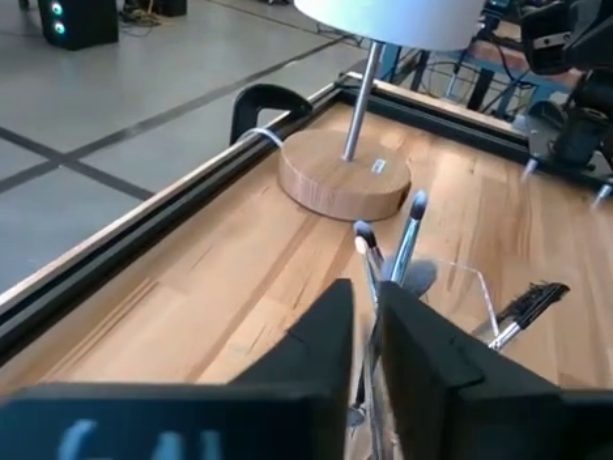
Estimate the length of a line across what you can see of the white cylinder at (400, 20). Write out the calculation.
Actual size ≈ 13.0 cm
Edges: (316, 20), (477, 20)
Size in pixels = 477 − 316 = 161 px
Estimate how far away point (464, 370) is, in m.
0.063
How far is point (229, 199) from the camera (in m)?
0.420
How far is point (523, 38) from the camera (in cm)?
42.5
